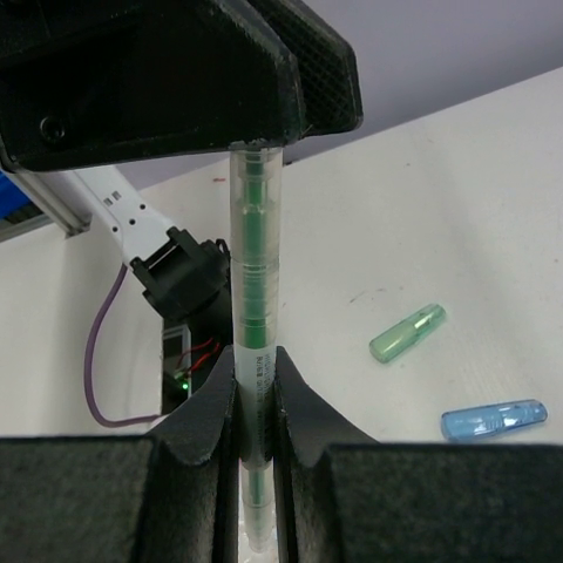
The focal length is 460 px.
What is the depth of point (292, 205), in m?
0.636
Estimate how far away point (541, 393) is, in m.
0.403
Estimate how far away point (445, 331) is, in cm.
46.5
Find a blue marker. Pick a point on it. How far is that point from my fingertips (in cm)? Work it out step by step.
Where the fingertips would meet: pixel (258, 344), depth ≈ 14.9 cm
Blue marker: pixel (476, 422), depth ≈ 39.7 cm
Ahead = object depth − fingertip depth = 39.7 − 14.9 = 24.8 cm
Right of the fingertips ≈ 18.7 cm
Down from the fingertips ≈ 9.8 cm
Straight-line distance = √(ahead² + right² + down²) = √(24.8² + 18.7² + 9.8²) = 32.6 cm
